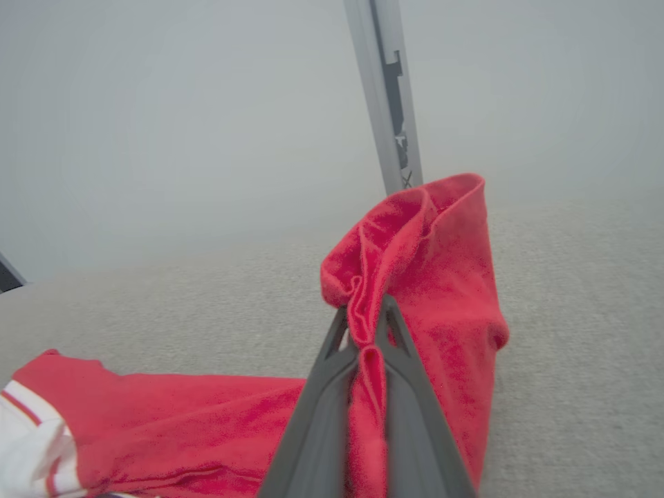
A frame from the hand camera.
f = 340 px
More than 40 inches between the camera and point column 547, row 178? no
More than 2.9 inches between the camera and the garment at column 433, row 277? yes
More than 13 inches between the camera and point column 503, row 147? yes
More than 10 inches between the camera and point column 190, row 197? yes
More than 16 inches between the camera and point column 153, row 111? yes
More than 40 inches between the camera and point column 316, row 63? no
